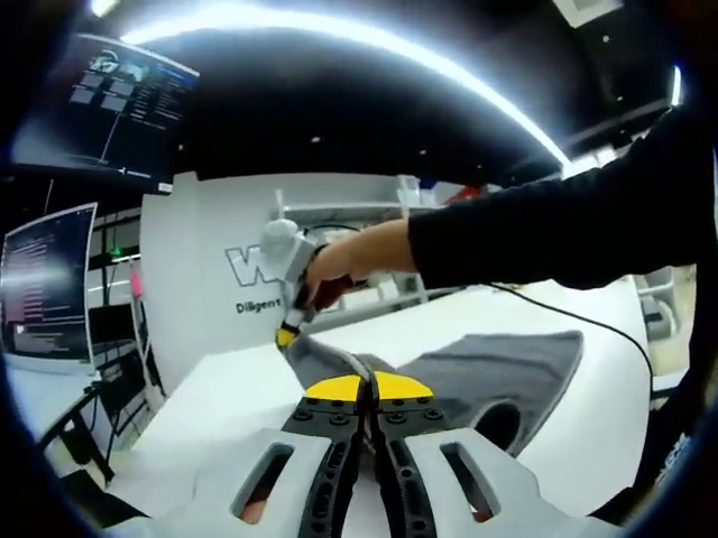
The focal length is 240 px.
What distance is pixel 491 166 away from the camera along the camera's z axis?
3921 mm

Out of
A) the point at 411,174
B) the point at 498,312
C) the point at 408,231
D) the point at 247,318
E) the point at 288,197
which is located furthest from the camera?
the point at 411,174

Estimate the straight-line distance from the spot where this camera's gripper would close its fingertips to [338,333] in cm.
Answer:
90.6

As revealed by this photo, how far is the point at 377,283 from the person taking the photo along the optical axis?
3112mm

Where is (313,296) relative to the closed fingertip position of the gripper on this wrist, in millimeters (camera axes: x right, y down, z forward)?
(-64, -10, 190)

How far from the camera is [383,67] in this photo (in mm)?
1796

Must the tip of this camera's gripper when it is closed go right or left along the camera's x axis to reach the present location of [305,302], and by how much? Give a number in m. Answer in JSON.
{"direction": "left", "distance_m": 0.074}

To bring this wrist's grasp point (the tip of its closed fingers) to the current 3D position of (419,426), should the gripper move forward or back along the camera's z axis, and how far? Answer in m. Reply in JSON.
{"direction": "back", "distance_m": 0.061}

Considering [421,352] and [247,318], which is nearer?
[421,352]

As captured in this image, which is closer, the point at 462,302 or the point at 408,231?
the point at 408,231

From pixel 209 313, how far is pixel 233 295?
365 millimetres

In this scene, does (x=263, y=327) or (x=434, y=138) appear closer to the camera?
(x=263, y=327)

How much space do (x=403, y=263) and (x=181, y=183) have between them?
312.8 cm

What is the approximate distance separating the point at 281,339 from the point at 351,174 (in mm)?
3448

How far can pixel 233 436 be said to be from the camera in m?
0.246

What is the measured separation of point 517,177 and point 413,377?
5.827m

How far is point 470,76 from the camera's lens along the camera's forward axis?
1.511 meters

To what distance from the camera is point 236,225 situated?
100.11 inches

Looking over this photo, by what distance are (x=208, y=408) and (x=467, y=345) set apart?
57.6cm

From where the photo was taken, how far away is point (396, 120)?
8.522 feet

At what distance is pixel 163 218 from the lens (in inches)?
77.26

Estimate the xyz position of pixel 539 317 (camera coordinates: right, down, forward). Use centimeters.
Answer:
(48.6, 14.2, 51.4)

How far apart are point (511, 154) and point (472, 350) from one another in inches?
183.86

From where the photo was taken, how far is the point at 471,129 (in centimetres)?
289.4

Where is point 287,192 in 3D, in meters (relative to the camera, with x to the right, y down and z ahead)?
(-1.002, -0.986, 2.935)

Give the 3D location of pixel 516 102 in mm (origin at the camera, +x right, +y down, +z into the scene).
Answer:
(2197, -2351, 2246)

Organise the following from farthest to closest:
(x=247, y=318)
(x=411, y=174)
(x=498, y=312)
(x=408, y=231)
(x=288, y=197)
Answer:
(x=411, y=174), (x=288, y=197), (x=247, y=318), (x=498, y=312), (x=408, y=231)
